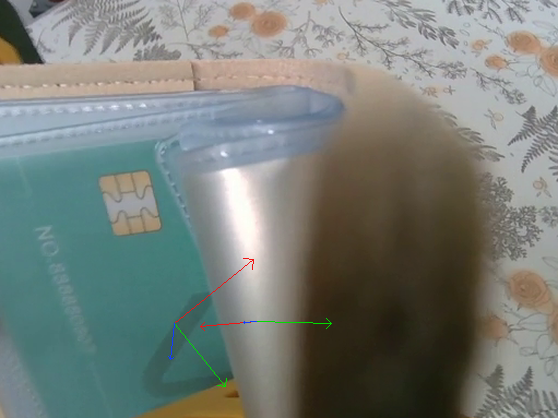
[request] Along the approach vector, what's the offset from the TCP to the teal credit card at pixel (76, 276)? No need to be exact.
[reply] 6 mm
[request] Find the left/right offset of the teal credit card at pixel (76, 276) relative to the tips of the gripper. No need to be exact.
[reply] 46 mm to the left
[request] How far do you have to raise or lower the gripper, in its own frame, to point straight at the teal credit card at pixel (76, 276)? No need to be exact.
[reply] 25 mm up
